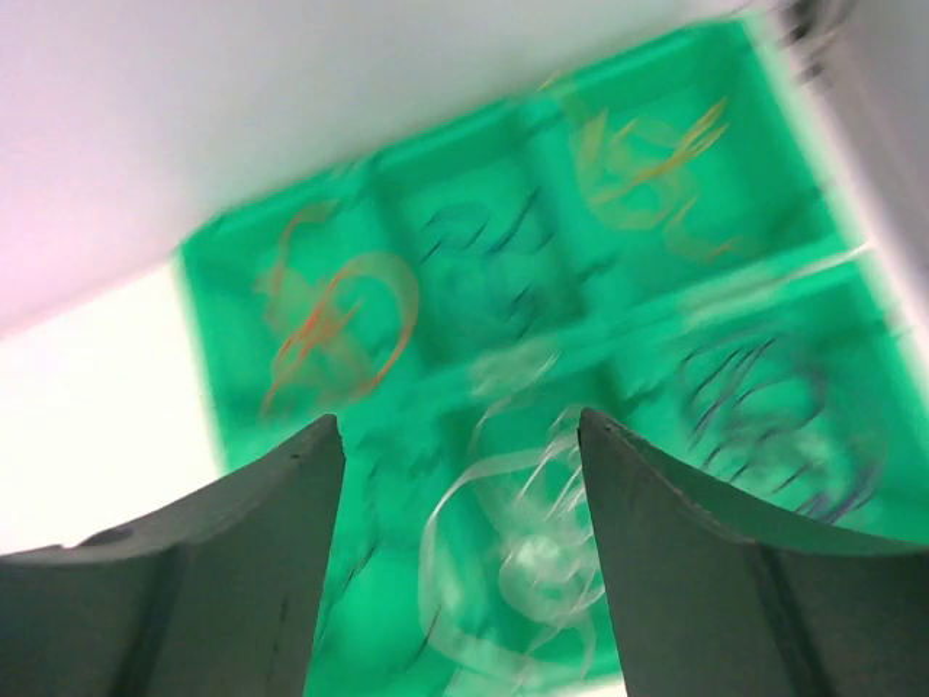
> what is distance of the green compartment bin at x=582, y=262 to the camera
300 millimeters
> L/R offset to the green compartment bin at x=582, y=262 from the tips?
63 millimeters to the right
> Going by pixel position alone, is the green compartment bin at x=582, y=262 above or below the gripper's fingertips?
above
